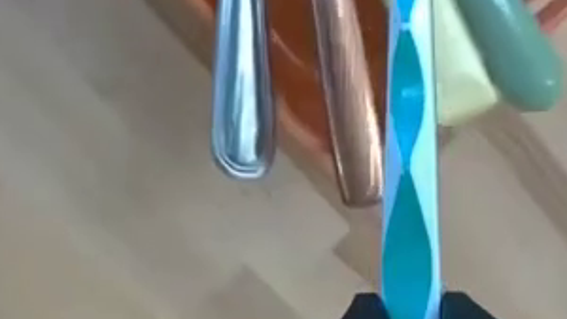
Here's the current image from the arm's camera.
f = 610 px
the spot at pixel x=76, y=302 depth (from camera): 10.3 inches
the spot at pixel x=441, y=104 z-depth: 6.5 inches
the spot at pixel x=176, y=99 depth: 9.9 inches
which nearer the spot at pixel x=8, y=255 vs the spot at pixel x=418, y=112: the spot at pixel x=418, y=112
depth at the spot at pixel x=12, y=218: 10.0 inches
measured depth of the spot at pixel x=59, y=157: 9.9 inches
